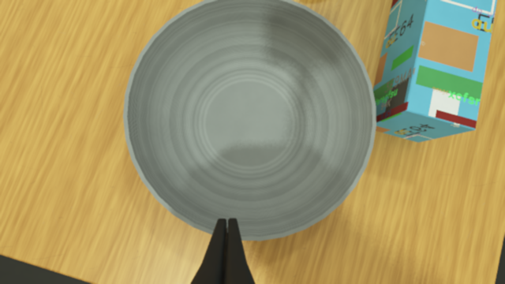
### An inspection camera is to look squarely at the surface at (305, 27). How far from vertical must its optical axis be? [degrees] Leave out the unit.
64

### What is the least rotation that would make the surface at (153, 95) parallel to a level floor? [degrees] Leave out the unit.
54

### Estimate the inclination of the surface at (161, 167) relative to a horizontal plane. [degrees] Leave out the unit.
56

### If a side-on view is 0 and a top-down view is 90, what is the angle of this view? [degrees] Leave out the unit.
82

